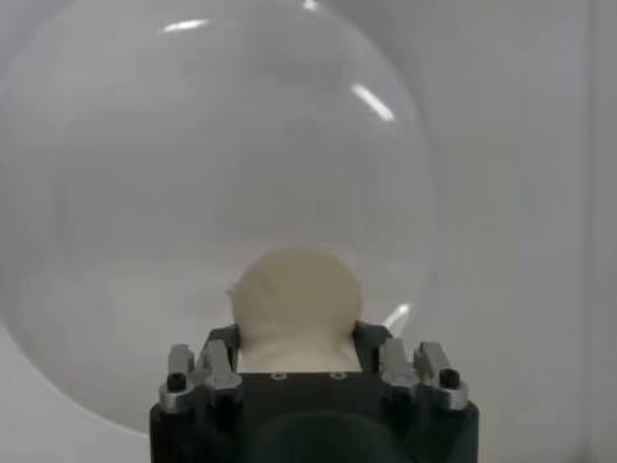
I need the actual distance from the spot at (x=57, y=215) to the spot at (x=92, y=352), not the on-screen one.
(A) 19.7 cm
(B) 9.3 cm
(B) 9.3 cm
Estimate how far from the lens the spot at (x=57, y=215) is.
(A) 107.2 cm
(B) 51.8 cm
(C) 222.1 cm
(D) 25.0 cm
(D) 25.0 cm
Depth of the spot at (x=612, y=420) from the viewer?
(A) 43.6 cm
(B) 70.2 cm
(A) 43.6 cm
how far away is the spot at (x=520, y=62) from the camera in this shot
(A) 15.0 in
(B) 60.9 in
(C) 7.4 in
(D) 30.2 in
(A) 15.0 in
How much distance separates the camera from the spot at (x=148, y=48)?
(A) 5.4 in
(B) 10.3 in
(B) 10.3 in
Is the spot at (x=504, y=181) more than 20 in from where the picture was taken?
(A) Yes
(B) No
(B) No
